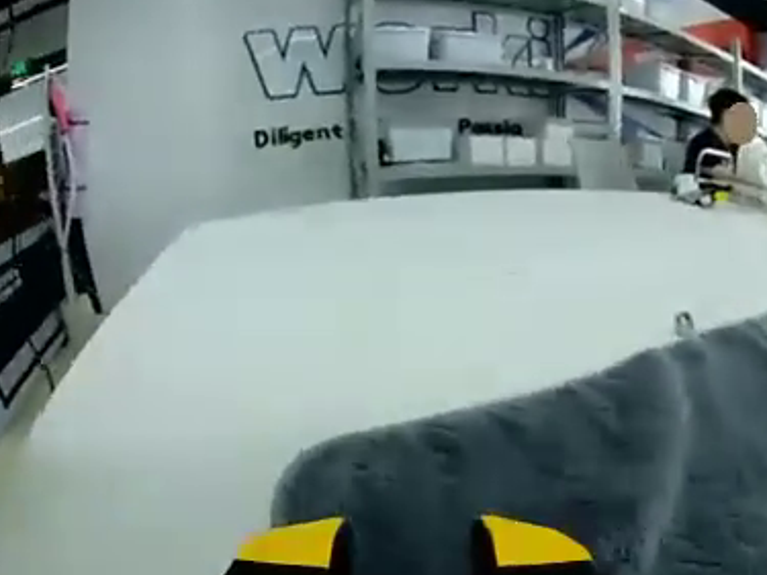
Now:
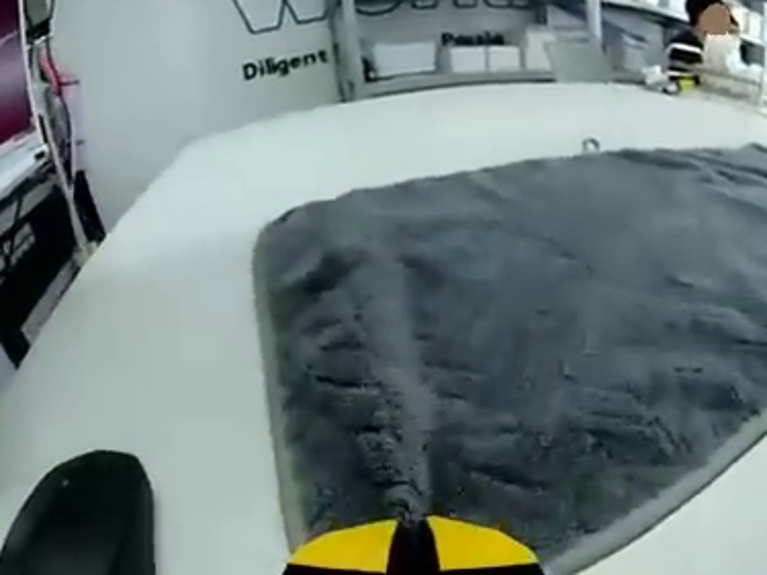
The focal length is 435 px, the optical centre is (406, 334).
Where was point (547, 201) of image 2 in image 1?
[676, 466]
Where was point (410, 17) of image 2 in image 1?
[429, 99]
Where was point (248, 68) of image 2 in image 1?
[260, 135]
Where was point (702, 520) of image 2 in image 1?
out of view
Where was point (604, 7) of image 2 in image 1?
[625, 100]
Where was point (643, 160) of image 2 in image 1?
[750, 356]
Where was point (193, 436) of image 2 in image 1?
out of view
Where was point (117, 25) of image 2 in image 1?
[133, 69]
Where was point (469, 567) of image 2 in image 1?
on the gripper
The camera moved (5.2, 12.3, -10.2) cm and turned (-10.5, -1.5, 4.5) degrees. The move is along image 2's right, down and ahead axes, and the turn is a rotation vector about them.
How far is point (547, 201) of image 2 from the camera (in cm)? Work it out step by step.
In image 1: (676, 466)
Lens distortion: too large to triangulate
Estimated depth ~ 30.3 cm
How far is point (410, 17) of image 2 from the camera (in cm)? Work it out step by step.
In image 1: (429, 99)
Lens distortion: too large to triangulate
Estimated depth ~ 233.2 cm
